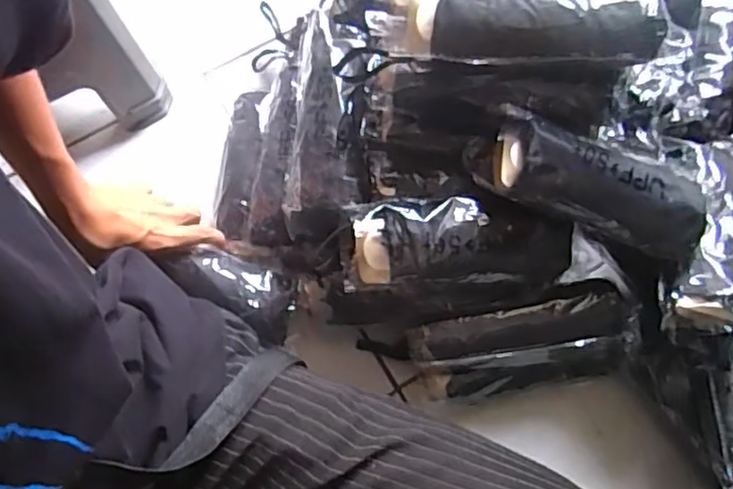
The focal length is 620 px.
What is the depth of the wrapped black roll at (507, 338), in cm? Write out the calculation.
Edge pixels: (419, 375), (636, 317)
True span ≈ 19.9 cm
Span in the image = sqrt((636 - 419)^2 + (375 - 317)^2) = 225 px
Distance = focal length * true span / span in the image = 620 * 19.9 / 225 = 54.8 cm
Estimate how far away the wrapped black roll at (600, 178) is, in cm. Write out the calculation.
Edge pixels: (471, 145), (699, 242)
True span ≈ 18.9 cm
Span in the image = sqrt((699 - 471)^2 + (242 - 145)^2) = 248 px
Distance = focal length * true span / span in the image = 620 * 18.9 / 248 = 47.2 cm
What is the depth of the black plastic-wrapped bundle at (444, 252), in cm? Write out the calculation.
Edge pixels: (344, 249), (572, 238)
True span ≈ 18.5 cm
Span in the image = sqrt((572 - 344)^2 + (249 - 238)^2) = 228 px
Distance = focal length * true span / span in the image = 620 * 18.5 / 228 = 50.3 cm
